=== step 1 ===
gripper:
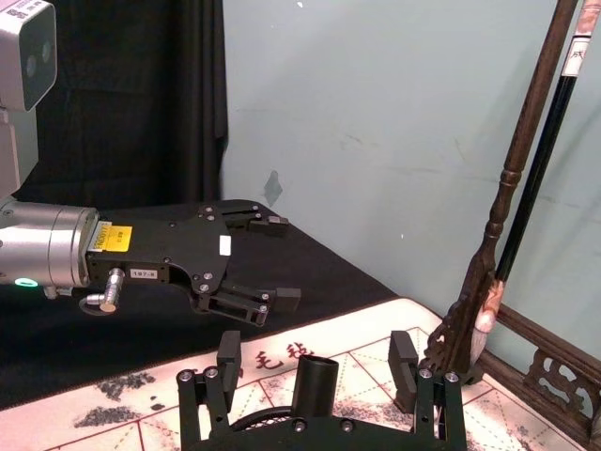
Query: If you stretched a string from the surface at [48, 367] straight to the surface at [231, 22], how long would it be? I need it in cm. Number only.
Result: 75.7
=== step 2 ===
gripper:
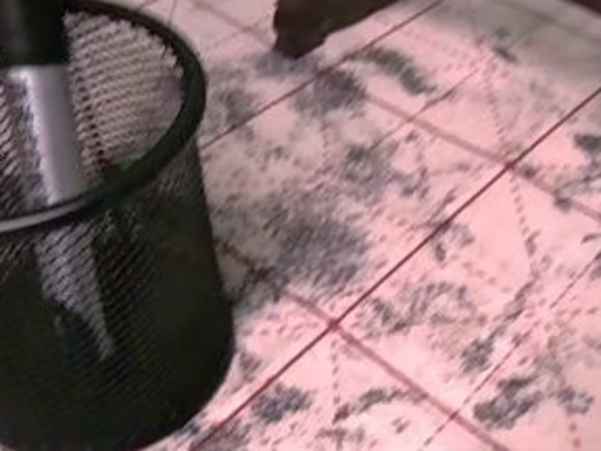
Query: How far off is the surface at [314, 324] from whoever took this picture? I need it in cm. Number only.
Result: 26.9
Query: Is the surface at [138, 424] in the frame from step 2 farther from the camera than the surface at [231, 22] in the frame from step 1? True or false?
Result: False.
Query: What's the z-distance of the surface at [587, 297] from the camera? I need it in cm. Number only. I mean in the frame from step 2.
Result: 26.8
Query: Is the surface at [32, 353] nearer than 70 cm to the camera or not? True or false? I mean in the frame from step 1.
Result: True.
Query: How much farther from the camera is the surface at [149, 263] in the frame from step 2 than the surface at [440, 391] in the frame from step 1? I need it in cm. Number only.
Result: 6.8
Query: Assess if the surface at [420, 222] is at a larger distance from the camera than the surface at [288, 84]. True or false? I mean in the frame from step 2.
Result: False.
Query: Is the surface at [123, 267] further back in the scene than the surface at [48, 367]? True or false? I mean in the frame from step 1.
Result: False.
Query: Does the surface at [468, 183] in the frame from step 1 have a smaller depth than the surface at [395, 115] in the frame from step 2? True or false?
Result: False.
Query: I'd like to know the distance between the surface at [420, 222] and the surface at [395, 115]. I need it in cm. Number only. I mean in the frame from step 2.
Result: 6.2
